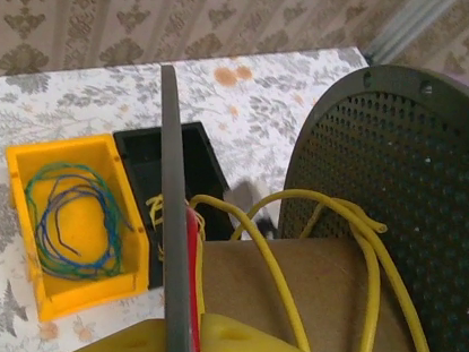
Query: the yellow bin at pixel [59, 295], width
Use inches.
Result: 5 inches
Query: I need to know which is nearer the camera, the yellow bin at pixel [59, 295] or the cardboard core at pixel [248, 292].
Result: the cardboard core
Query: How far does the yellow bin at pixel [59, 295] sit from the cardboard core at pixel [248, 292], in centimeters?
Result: 36 centimeters
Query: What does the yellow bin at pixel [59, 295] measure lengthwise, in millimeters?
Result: 180 millimeters
